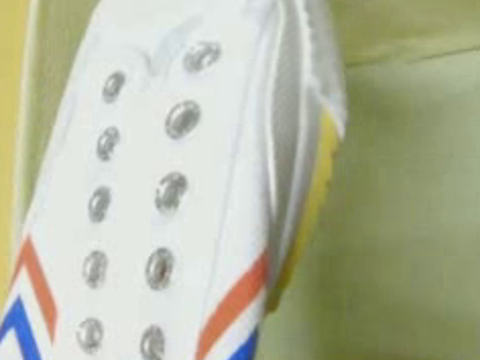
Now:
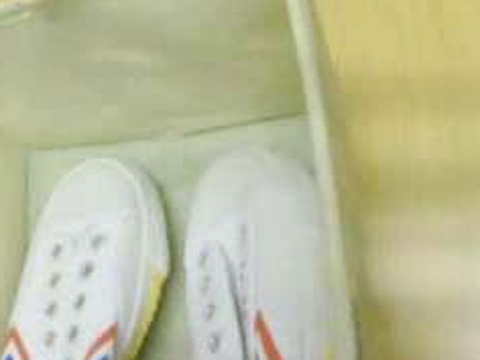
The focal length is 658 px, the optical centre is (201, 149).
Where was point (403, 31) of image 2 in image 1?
out of view
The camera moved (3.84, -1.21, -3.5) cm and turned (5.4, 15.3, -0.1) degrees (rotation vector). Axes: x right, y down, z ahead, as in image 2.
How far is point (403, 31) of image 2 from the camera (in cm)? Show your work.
Match in image 1: out of view, so can't triangulate
Estimated depth ≈ 34.0 cm
